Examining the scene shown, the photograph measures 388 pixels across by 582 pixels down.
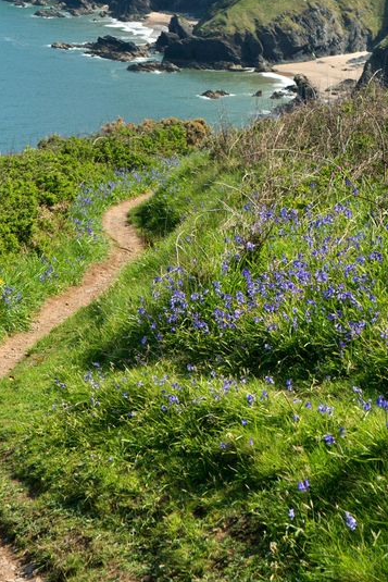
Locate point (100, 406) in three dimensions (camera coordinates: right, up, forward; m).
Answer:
(-1.00, -1.22, 8.77)

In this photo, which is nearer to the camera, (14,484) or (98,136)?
(14,484)

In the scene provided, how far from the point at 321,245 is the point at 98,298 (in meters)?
4.52

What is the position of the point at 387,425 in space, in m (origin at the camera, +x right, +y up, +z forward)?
(1.42, -0.99, 6.28)

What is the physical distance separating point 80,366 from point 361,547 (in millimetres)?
5833

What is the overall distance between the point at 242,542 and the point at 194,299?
13.0 feet

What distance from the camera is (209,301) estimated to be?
9.68m

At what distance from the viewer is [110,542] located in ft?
22.8

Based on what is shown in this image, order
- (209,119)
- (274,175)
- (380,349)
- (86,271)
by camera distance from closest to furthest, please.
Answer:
(380,349) < (274,175) < (86,271) < (209,119)

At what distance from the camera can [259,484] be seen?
6.62 m

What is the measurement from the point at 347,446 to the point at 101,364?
4.74 metres

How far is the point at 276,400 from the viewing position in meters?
7.28

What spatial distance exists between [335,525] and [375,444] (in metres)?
0.72

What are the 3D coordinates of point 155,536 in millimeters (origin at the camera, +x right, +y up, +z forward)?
(-311, -1978, 6703)

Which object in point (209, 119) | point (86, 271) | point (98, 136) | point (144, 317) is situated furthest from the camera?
point (209, 119)

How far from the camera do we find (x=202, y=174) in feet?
61.7

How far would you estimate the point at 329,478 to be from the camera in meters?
6.14

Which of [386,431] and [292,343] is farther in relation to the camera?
[292,343]

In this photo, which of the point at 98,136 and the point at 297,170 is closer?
the point at 297,170

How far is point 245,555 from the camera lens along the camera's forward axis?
19.9 ft

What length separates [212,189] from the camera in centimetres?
1687

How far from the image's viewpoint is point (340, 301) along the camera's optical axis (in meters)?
8.39

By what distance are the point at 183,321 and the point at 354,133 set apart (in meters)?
6.11
